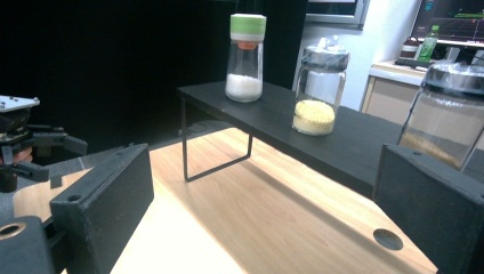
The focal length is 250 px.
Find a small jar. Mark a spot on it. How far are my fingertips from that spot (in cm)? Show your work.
Where the fingertips would meet: pixel (261, 156), depth ~ 11.2 cm
Small jar: pixel (248, 24), depth ~ 37.1 cm
Ahead = object depth - fingertip depth = 37.1 - 11.2 = 25.9 cm
Right of the fingertips ~ 0.2 cm
Down from the fingertips ~ -17.9 cm
Total distance = sqrt(ahead**2 + right**2 + down**2) = sqrt(25.9**2 + 0.2**2 + (-17.9)**2) = 31.5 cm
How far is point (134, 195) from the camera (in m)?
0.08
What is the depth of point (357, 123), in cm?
36.8
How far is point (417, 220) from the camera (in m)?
0.08
